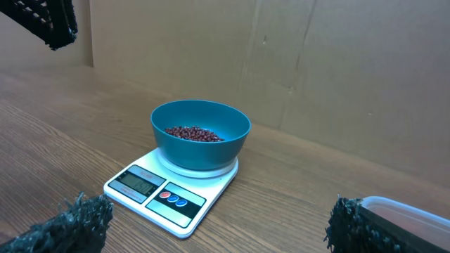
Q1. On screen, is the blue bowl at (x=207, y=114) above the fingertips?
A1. yes

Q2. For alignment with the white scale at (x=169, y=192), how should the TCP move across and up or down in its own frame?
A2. 80 mm left / 158 mm down

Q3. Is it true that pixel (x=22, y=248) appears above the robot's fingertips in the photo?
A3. no

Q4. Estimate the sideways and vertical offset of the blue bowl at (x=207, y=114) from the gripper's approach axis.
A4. 35 mm left / 102 mm down

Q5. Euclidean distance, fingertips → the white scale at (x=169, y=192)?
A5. approx. 260 mm

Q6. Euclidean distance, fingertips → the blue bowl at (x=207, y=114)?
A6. approx. 376 mm

